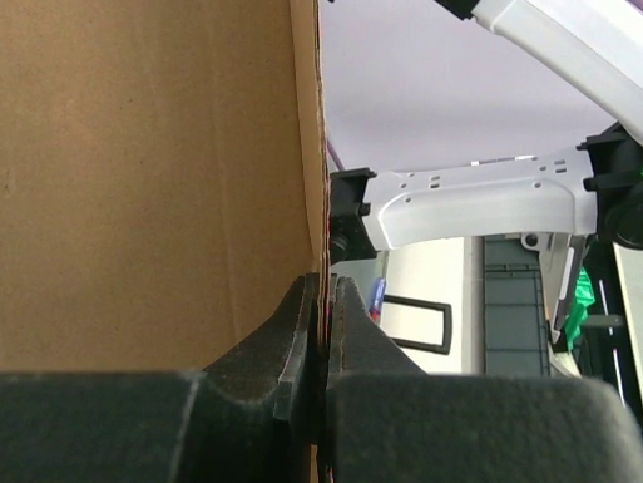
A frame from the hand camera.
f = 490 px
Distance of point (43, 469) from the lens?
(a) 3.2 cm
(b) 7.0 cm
(a) 3.2 cm
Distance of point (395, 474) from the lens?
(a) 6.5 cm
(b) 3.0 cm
(b) 3.0 cm
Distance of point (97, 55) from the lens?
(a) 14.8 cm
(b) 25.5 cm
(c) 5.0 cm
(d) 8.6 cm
(a) 14.8 cm
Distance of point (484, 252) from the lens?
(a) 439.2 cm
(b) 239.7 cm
(b) 239.7 cm
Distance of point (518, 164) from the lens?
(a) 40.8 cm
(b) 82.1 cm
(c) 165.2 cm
(a) 40.8 cm
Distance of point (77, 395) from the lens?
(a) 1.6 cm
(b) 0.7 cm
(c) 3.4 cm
(c) 3.4 cm
